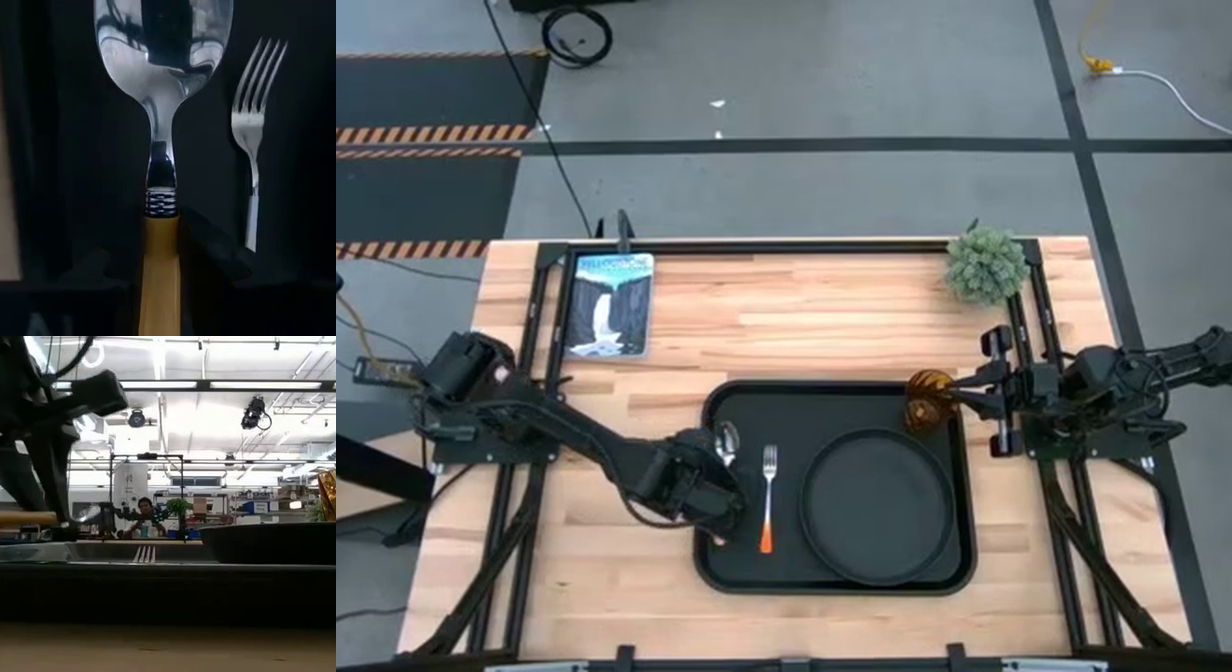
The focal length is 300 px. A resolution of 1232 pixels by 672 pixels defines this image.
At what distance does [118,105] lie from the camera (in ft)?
0.468

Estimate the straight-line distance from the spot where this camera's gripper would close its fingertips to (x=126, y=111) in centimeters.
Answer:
6.2

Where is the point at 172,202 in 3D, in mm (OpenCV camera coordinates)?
(1, 12, 101)

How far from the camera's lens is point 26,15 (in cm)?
12.1

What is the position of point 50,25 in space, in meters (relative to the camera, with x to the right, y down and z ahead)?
(-0.051, -0.062, 0.126)

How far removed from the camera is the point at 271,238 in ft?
0.632

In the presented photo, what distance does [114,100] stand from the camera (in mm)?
142

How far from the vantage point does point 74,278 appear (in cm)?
5.7

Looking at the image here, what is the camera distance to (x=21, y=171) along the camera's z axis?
0.425 feet

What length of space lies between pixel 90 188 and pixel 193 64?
76 millimetres

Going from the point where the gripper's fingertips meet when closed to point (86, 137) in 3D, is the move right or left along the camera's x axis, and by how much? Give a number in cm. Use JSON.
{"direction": "left", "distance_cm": 3.6}

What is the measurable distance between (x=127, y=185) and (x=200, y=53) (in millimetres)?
74

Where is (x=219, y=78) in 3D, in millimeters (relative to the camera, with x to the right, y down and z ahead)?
(27, -47, 164)

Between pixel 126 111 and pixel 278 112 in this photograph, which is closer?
pixel 126 111

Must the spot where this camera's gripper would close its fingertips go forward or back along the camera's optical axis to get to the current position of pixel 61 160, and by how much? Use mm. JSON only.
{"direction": "forward", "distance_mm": 26}

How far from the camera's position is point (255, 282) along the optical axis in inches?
2.34

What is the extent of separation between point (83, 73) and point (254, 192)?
0.117 m

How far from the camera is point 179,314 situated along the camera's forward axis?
99 mm

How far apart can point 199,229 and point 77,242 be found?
82mm

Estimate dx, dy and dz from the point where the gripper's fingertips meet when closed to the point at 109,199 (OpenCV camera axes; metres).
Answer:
(-0.027, -0.005, 0.038)

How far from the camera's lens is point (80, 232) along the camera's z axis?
0.473 ft

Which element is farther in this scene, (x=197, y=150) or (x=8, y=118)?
(x=197, y=150)

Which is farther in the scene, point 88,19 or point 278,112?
point 278,112

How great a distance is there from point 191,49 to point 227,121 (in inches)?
2.88

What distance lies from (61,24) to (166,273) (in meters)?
0.111
